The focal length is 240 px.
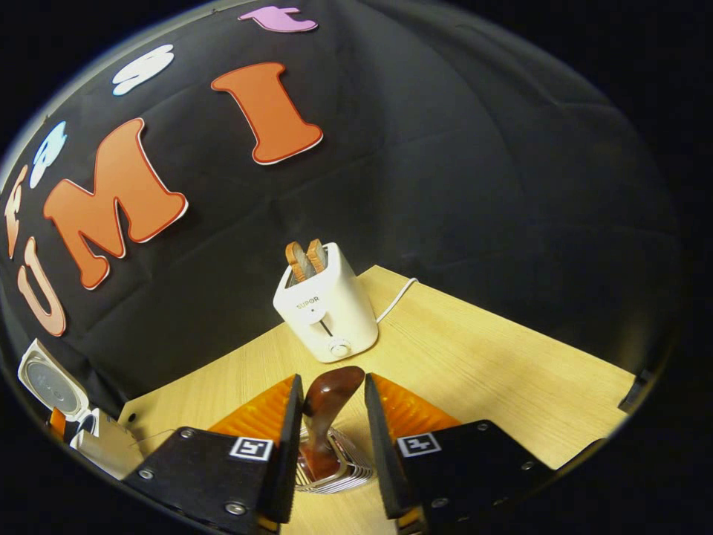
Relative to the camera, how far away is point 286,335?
52.1 centimetres

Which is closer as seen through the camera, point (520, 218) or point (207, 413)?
point (207, 413)

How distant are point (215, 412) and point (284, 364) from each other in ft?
0.659

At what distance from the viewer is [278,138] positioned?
0.389 m

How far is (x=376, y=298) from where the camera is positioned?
0.514 metres

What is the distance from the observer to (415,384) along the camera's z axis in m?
0.284

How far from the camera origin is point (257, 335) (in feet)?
1.811

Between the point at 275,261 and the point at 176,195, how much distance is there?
27.3 cm

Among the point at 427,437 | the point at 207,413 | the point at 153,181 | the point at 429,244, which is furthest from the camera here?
the point at 429,244

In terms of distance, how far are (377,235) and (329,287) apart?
319 millimetres

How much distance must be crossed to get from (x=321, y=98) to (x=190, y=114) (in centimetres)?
28.0

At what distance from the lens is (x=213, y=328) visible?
1.591ft

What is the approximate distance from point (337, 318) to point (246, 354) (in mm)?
330

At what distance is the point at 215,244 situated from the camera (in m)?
0.419

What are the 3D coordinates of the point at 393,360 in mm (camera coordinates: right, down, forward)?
(61, 163, 343)

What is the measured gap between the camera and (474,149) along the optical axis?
1.308 ft

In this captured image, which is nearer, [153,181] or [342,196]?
[153,181]

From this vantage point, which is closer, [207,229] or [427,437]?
[427,437]

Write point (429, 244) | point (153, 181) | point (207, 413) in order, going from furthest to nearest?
point (429, 244), point (207, 413), point (153, 181)

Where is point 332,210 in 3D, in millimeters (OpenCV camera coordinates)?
(-52, -146, 518)

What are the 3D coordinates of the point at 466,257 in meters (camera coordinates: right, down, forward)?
(0.276, -0.029, 0.545)

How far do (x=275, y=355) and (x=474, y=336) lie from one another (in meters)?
0.401

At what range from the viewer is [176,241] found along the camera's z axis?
371 mm
